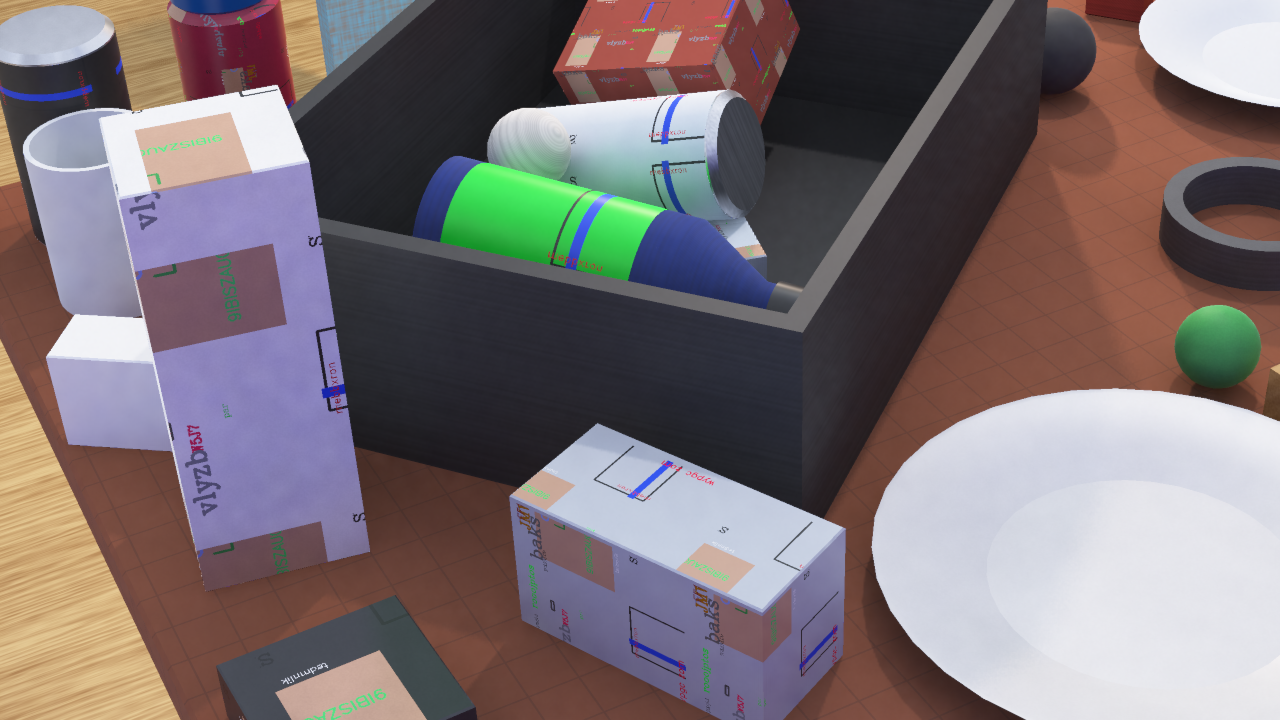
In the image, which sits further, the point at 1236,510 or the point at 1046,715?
the point at 1236,510

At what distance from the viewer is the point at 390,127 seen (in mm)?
1069

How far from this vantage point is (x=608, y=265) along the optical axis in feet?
3.134

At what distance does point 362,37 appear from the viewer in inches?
112.87

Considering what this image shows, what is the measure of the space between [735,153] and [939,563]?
26.7 cm

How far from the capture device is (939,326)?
1029 mm

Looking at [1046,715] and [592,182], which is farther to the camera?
[592,182]

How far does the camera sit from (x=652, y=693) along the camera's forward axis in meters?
0.826

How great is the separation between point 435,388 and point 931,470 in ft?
0.743

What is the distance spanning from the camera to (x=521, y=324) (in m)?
0.880

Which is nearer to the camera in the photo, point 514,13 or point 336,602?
point 336,602

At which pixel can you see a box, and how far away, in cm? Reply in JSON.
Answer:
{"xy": [677, 49], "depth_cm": 108.7}

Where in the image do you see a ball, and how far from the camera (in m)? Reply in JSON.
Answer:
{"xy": [530, 143], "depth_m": 1.017}

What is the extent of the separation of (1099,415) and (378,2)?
2.066 meters

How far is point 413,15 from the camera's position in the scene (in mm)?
1073

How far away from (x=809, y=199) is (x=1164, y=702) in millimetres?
414

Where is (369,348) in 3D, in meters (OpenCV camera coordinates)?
(-0.123, -0.005, 0.927)

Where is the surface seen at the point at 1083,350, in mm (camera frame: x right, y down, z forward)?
(219, -5, 1007)

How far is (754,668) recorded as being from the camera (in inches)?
30.76
